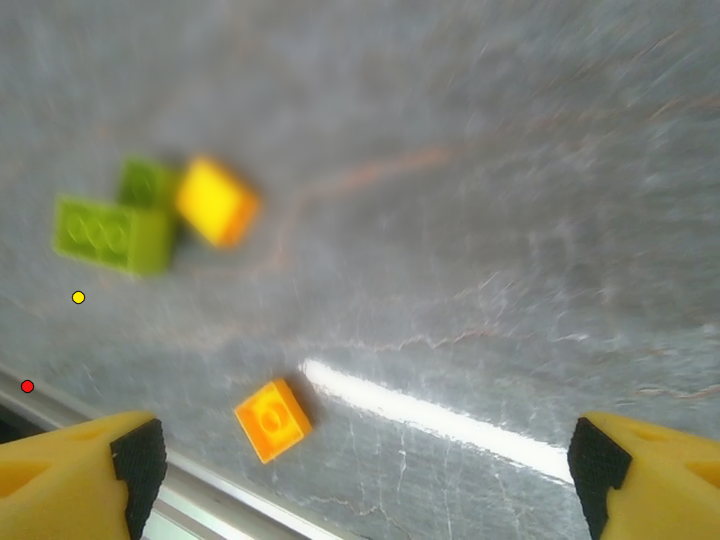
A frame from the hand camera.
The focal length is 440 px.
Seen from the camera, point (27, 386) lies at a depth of 13.1 inches.
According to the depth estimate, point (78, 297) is 12.1 inches from the camera.
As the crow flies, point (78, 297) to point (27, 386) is 3.6 inches.
